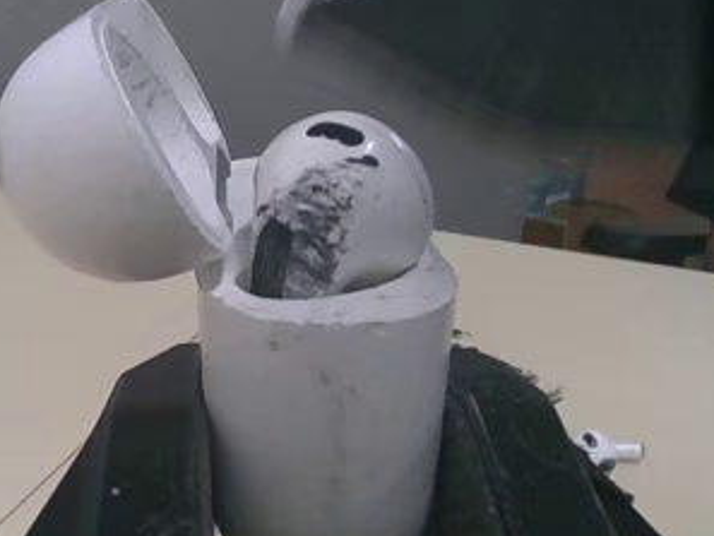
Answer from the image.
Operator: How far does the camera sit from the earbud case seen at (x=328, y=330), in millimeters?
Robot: 67 millimeters.
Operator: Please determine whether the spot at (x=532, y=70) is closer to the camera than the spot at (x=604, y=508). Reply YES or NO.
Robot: NO.
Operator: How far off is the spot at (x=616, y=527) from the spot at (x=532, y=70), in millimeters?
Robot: 55 millimeters.
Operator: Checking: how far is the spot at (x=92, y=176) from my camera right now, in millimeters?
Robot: 65 millimeters.
